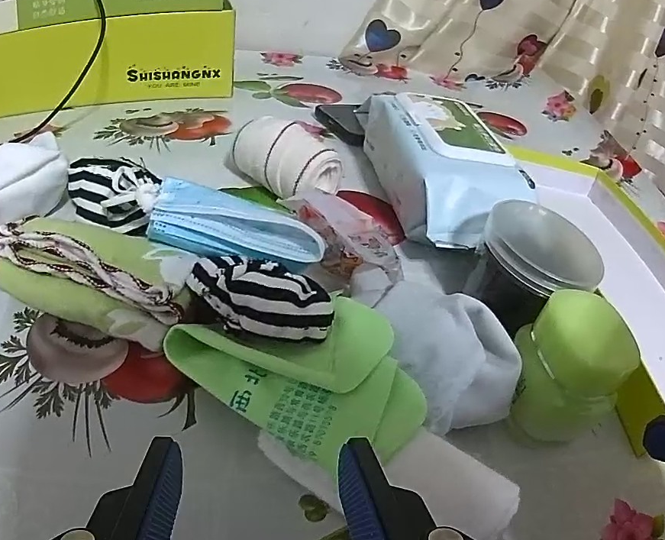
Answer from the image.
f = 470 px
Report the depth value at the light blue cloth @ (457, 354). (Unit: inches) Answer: 7.3 inches.
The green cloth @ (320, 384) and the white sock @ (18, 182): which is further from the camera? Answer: The white sock.
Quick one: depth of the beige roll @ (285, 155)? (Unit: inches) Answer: 11.5 inches.
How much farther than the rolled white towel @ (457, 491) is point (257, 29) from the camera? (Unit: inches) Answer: 17.3 inches.
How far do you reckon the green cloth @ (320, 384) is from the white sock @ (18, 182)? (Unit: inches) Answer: 8.3 inches.
